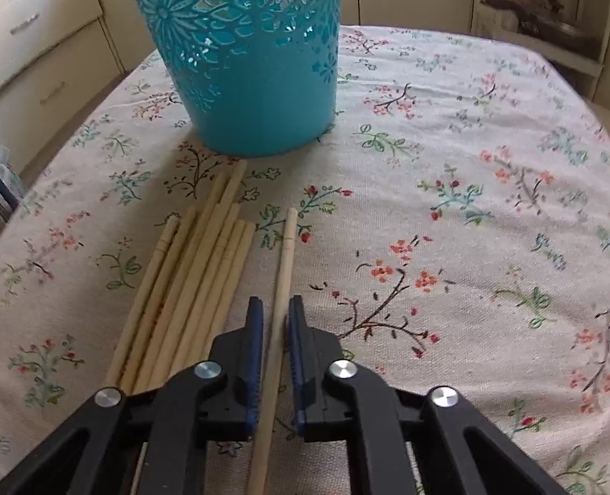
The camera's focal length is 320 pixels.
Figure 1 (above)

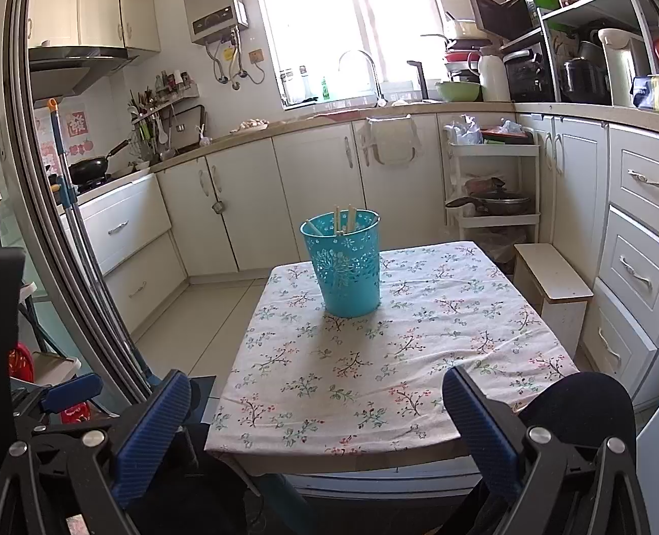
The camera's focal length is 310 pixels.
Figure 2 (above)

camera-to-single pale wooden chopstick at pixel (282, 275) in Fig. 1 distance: 5.6 inches
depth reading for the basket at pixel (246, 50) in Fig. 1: 5.1 inches
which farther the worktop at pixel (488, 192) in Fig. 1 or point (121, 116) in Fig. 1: point (121, 116) in Fig. 1
